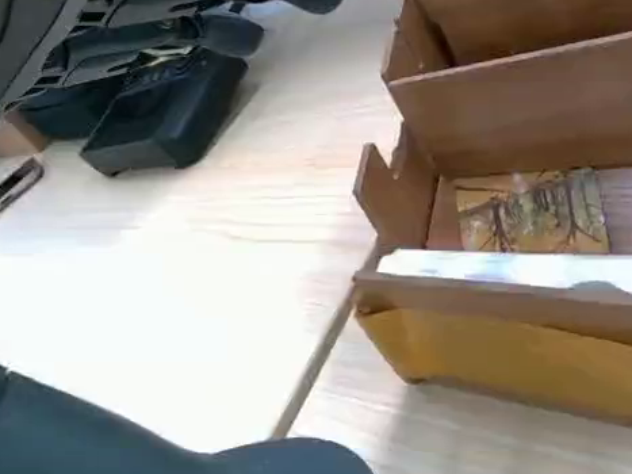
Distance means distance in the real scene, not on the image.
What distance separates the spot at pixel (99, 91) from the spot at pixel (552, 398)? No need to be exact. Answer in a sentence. As the crow flies, the spot at pixel (99, 91) to the spot at pixel (552, 398) is 631 mm.
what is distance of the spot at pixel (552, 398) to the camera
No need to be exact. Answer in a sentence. The distance between the lens and the spot at pixel (552, 398) is 207 mm.
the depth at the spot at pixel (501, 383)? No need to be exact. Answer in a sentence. The spot at pixel (501, 383) sits 217 mm from the camera.
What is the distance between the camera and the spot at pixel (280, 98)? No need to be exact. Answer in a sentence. In this image, the depth of the spot at pixel (280, 98) is roughly 553 mm.
